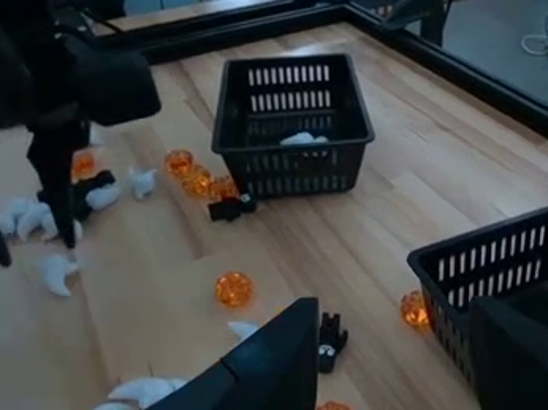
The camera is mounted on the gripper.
Quick one: depth of the basket at pixel x=287, y=97?
Answer:
45.3 cm or so.
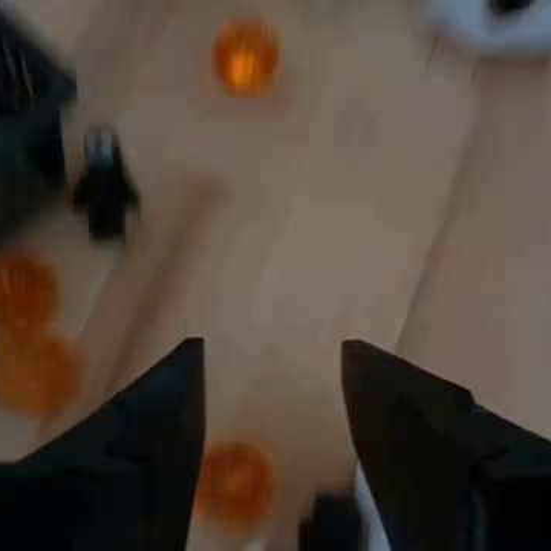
Quick one: depth of the tiny orange pumpkin trinket at pixel x=247, y=43?
Answer:
17.5 cm or so.
